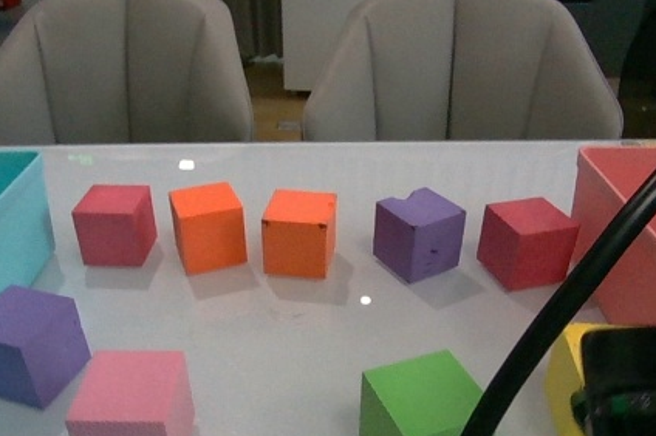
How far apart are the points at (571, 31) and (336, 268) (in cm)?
64.5
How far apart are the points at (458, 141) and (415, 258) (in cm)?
51.7
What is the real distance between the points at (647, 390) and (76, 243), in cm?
53.0
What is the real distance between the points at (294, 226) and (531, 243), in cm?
20.5
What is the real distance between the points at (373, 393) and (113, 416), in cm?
15.6
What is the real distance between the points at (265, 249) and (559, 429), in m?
0.29
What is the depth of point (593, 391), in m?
0.19
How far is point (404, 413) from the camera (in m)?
0.37
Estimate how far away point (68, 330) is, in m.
0.45
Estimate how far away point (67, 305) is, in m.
0.44
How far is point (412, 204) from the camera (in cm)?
56.1
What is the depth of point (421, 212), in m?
0.55
